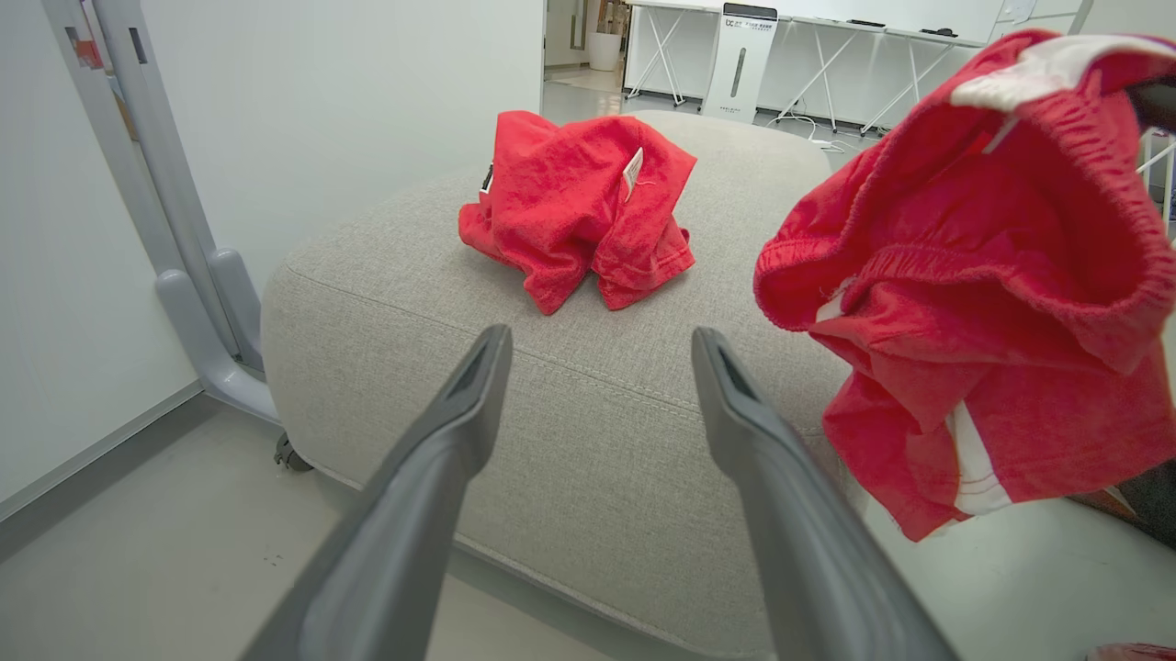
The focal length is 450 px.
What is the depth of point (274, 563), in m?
0.48
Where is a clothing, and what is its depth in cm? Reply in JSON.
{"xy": [570, 214], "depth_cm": 30.3}
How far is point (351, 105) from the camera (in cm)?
70.0
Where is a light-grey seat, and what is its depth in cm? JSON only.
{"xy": [602, 510], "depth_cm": 31.1}
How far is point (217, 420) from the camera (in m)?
0.63
